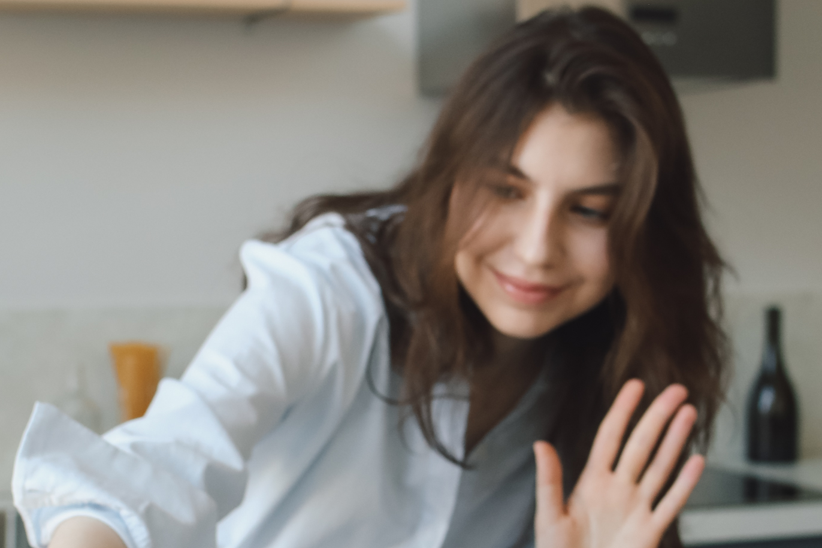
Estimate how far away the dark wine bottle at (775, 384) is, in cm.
309.8
